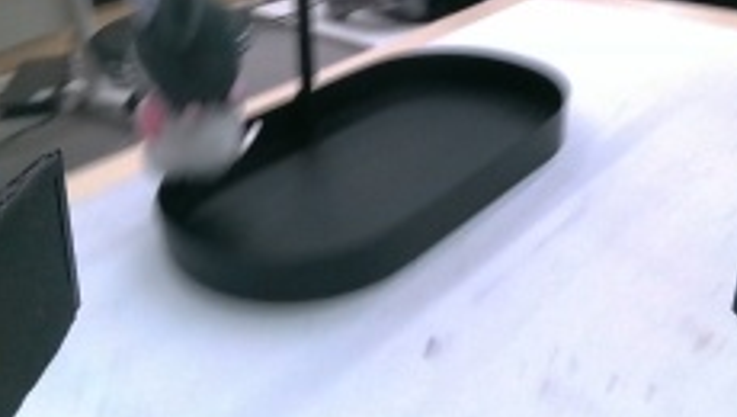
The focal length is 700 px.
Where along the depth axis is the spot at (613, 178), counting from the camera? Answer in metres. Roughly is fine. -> 0.42 metres
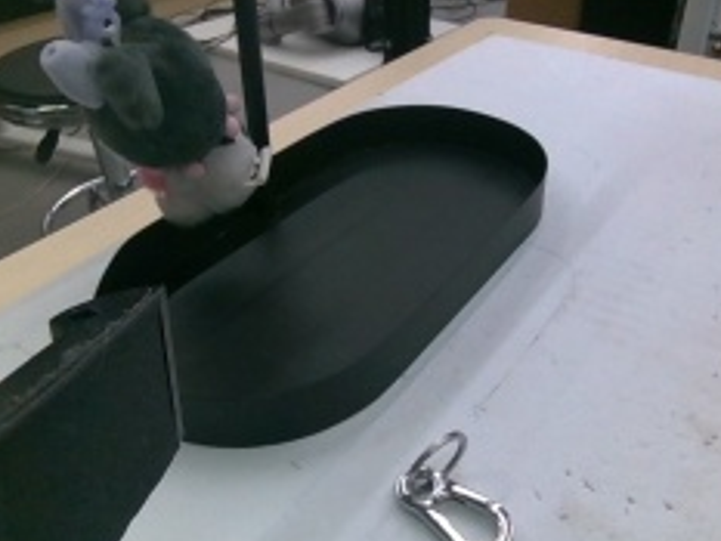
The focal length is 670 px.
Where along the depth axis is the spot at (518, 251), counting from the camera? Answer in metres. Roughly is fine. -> 0.37 metres
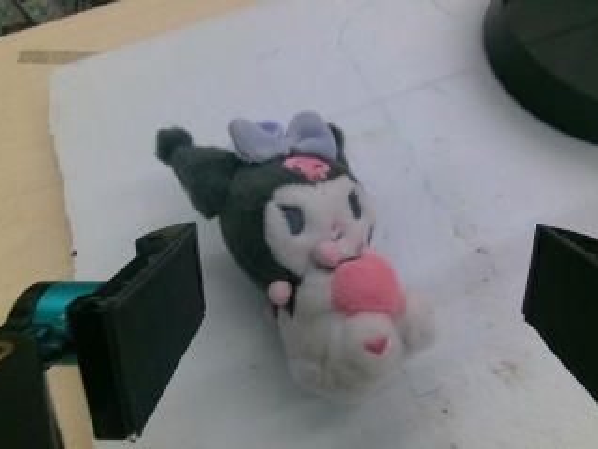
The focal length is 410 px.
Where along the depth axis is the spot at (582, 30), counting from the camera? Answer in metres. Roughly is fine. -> 0.21 metres
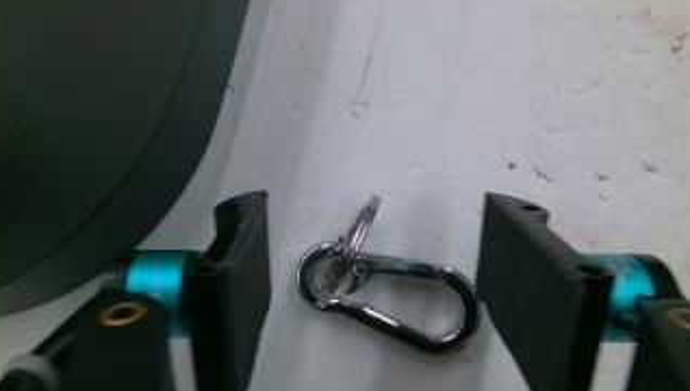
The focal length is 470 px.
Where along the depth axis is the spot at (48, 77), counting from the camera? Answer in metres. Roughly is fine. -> 0.14 metres
